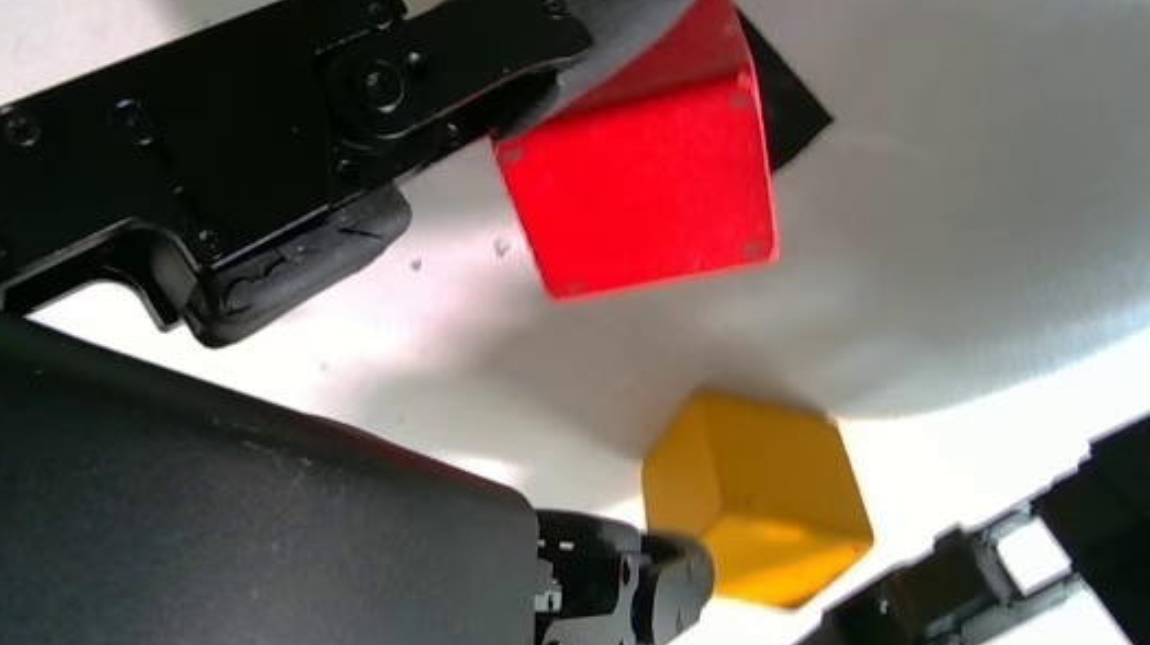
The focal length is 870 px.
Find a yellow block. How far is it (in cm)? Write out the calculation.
Position in the image: (747, 474)
Edge pixels: (678, 415), (841, 572)
Span in pixels = sqrt((841 - 678)^2 + (572 - 415)^2) = 226 px
Actual span ≈ 6.5 cm
Distance = focal length * actual span / span in pixels = 870 * 6.5 / 226 = 25.0 cm
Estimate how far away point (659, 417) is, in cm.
27.7
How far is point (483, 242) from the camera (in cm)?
23.3
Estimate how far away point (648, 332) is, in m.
0.25
